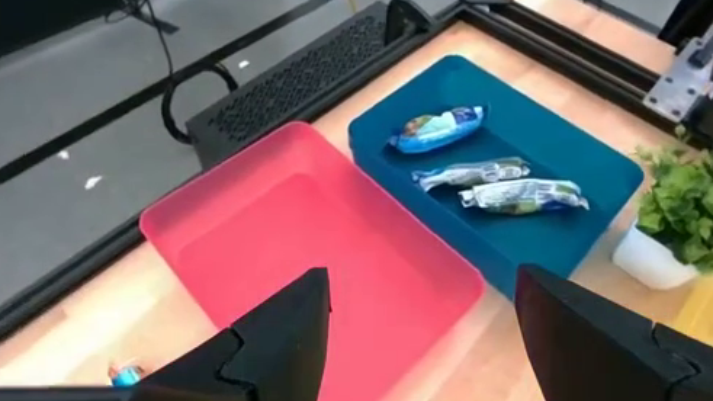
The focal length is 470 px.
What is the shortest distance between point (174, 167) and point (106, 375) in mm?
1306

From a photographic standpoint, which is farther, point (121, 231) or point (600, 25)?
point (600, 25)

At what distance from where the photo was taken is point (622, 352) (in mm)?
66

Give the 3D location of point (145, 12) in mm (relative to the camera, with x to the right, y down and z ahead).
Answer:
(-921, -824, 2083)

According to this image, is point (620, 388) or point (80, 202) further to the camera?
point (80, 202)

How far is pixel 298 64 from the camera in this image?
1.052m

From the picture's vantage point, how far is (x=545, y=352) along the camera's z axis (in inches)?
3.53

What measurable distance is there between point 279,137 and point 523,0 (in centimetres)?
47.8

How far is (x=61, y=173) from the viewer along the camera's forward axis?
1592mm

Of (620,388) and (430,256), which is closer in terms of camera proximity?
(620,388)

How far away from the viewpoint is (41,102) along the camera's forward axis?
177.6 centimetres

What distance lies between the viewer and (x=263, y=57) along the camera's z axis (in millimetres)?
1926

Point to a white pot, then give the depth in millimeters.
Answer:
(654, 260), 421 millimeters

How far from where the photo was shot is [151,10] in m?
2.046

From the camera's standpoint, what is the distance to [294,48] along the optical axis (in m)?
1.956

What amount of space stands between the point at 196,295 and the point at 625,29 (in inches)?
27.19

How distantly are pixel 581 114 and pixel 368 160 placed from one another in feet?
0.995

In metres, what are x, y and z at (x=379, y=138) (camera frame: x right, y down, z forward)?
(0.026, -0.068, 0.521)
